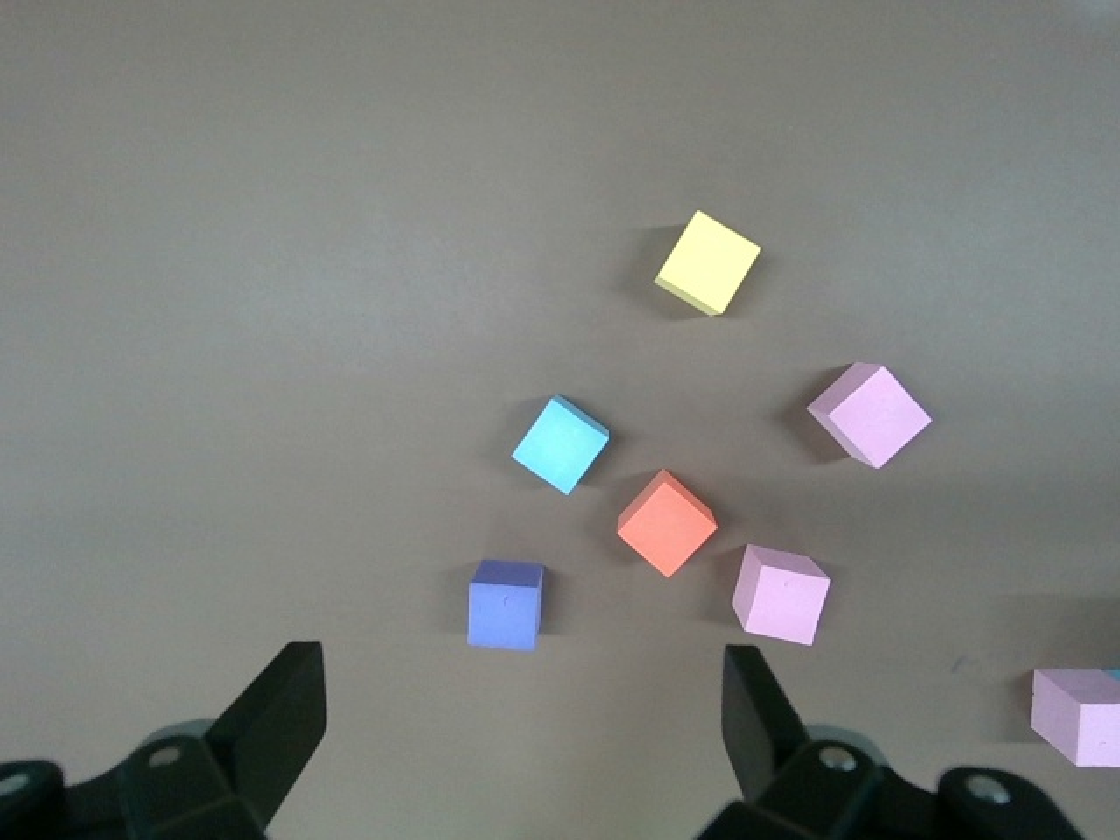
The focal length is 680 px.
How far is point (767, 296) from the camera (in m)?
0.61
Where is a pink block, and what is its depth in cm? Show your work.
Position in the image: (1075, 709)
Endpoints: (1075, 669), (1075, 763)
Span in the image = 763 - 669 = 94 px
Real span ≈ 8.3 cm
Distance = focal length × real span / span in the image = 680 × 8.3 / 94 = 60.0 cm
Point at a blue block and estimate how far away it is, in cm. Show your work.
Position in the image: (566, 438)
Endpoints: (540, 477), (584, 414)
Span in the image = √((584 - 540)² + (477 - 414)²) = 77 px
Real span ≈ 6.6 cm
Distance = focal length × real span / span in the image = 680 × 6.6 / 77 = 58.3 cm
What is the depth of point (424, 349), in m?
0.63
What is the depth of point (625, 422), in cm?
63.0
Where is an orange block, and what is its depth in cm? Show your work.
Position in the image: (667, 524)
Endpoints: (638, 554), (692, 496)
Span in the image = √((692 - 638)² + (554 - 496)²) = 79 px
Real span ≈ 6.8 cm
Distance = focal length × real span / span in the image = 680 × 6.8 / 79 = 58.5 cm
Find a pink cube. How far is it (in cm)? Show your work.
Position in the image: (865, 410)
Endpoints: (838, 380), (900, 447)
Span in the image = √((900 - 838)² + (447 - 380)²) = 91 px
Real span ≈ 7.5 cm
Distance = focal length × real span / span in the image = 680 × 7.5 / 91 = 56.0 cm
